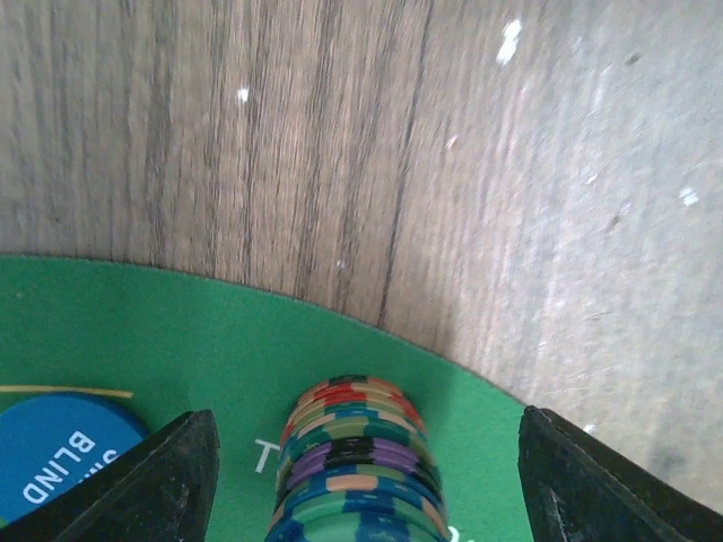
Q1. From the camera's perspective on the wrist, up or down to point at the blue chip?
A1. down

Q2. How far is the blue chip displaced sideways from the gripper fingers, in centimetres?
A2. left by 8.4

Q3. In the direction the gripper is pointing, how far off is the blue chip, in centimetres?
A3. 1.7

